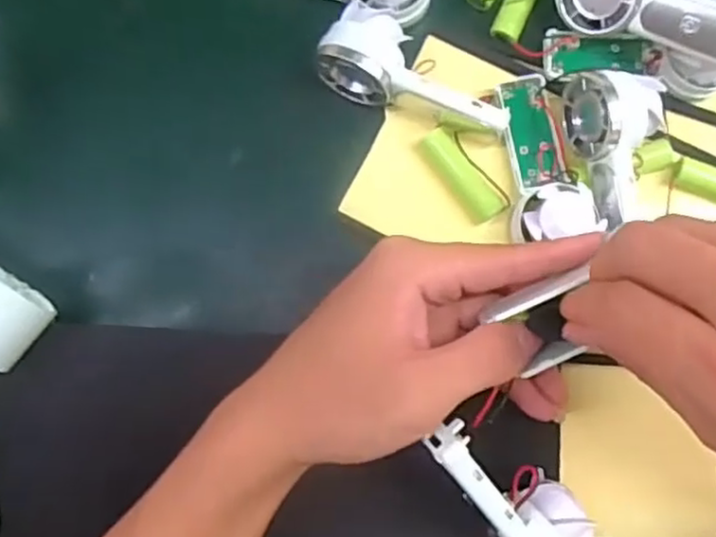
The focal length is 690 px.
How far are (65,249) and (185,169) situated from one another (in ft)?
0.216

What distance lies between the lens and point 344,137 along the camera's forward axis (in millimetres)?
329

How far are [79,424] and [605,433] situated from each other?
0.241m

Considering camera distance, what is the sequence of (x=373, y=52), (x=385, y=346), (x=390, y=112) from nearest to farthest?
1. (x=385, y=346)
2. (x=373, y=52)
3. (x=390, y=112)

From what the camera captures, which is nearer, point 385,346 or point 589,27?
point 385,346

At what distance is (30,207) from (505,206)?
226mm

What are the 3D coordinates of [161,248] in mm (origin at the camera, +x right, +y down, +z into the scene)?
(-92, -11, 337)

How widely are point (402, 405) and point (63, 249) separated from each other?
0.191 meters

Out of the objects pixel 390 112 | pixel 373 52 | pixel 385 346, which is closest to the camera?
pixel 385 346

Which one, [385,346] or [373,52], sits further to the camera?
[373,52]

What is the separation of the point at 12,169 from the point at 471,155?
0.221 metres

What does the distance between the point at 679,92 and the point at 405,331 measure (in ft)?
0.611

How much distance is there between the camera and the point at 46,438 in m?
0.330

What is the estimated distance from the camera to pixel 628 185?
291 mm

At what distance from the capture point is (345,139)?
32.9cm

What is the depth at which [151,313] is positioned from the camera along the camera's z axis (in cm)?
33.4

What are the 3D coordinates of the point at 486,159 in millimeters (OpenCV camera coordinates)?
(63, -53, 325)

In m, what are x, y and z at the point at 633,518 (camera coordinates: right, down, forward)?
(0.124, 0.111, 0.308)

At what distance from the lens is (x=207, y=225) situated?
33.8 cm

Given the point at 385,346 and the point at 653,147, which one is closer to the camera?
the point at 385,346

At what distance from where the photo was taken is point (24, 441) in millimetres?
326

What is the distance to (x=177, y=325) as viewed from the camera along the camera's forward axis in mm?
335

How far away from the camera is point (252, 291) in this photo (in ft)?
1.082
